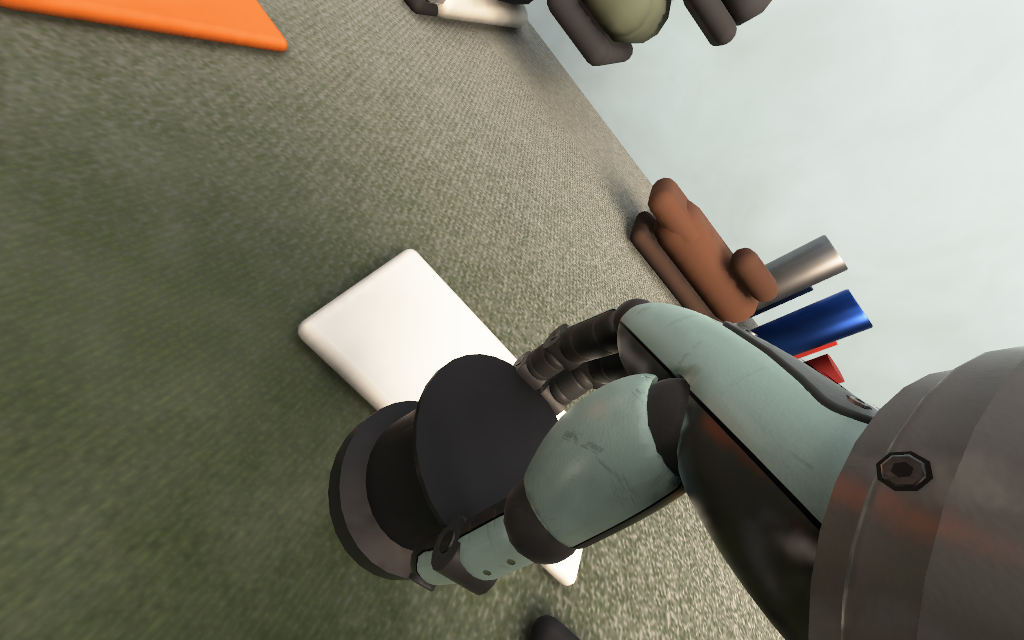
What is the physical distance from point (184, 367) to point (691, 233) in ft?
2.44

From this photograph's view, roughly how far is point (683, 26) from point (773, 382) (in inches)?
62.74

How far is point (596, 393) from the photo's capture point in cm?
8.4

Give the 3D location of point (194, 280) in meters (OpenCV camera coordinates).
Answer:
(-0.182, -0.023, 0.230)

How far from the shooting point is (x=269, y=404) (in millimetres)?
227

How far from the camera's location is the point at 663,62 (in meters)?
1.32

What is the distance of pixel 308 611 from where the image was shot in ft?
0.65

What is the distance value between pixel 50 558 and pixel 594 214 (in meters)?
0.71

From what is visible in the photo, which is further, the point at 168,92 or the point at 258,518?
the point at 168,92

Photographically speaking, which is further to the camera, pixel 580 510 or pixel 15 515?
pixel 15 515

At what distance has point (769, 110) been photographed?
1293 mm

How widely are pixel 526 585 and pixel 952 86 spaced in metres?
1.71

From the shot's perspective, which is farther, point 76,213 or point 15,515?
point 76,213

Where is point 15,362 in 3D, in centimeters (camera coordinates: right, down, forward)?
(-20.9, 1.8, 16.9)

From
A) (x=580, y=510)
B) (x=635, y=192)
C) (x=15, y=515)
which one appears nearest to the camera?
(x=580, y=510)

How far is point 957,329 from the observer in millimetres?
1428

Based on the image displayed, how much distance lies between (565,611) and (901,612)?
1.070ft

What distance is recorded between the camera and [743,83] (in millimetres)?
1280

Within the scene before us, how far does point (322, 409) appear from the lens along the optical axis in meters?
0.24

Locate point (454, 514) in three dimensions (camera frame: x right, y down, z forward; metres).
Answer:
(-0.016, 0.055, 0.114)

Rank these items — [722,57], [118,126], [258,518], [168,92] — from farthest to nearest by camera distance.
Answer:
[722,57]
[168,92]
[118,126]
[258,518]

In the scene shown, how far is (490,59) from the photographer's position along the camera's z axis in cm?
72.2

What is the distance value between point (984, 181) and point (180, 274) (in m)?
1.92
